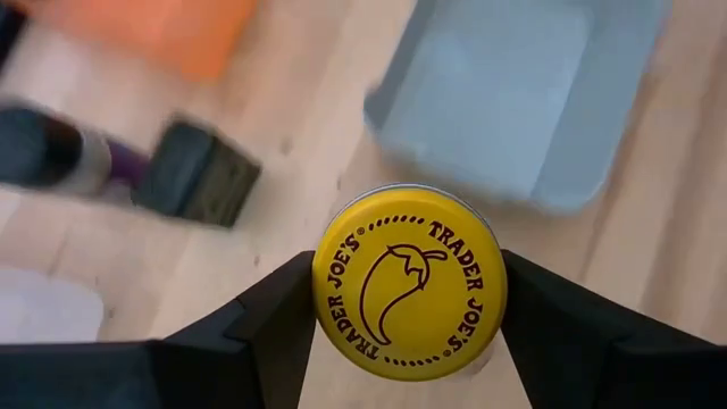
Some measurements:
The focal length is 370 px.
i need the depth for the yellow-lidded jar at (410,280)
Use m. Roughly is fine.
The yellow-lidded jar at (410,280) sits about 0.08 meters away.
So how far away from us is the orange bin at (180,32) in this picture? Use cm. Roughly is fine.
It's 30 centimeters away.
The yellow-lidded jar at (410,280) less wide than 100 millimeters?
yes
